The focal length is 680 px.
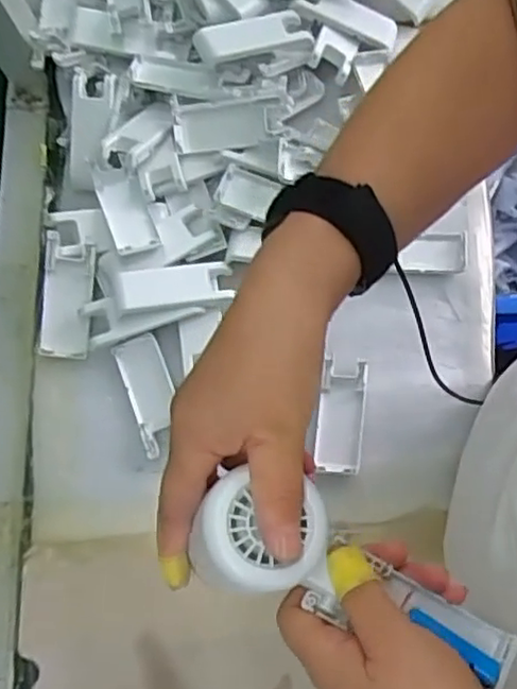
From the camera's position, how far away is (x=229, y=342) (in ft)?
1.029

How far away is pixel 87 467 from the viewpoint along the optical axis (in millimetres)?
586

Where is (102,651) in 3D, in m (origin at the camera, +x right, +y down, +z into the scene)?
(-0.122, 0.244, 0.537)

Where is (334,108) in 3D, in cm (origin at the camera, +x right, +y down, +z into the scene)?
(7.5, -21.9, 66.4)

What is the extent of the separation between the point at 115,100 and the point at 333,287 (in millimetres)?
426

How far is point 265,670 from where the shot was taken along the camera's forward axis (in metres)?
0.523

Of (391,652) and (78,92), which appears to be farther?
(78,92)

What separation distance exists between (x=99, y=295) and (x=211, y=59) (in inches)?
9.11

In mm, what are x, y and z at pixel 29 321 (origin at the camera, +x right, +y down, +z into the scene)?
(-197, -17, 634)

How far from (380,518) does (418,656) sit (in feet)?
0.925

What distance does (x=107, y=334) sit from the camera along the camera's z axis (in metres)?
0.597

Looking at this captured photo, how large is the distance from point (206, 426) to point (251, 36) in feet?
1.490

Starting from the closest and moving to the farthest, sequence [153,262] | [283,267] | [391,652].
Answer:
[391,652] < [283,267] < [153,262]

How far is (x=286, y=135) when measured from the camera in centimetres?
62.3

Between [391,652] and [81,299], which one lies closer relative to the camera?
[391,652]

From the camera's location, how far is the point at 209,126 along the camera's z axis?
64.0 centimetres

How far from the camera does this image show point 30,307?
25.08 inches

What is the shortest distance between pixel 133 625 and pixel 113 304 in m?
0.264

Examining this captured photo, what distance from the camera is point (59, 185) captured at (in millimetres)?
691

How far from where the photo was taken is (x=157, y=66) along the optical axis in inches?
26.20

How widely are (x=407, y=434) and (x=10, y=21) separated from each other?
489mm

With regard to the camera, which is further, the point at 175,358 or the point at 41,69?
the point at 41,69

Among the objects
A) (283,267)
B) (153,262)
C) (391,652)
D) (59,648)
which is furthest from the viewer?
(153,262)
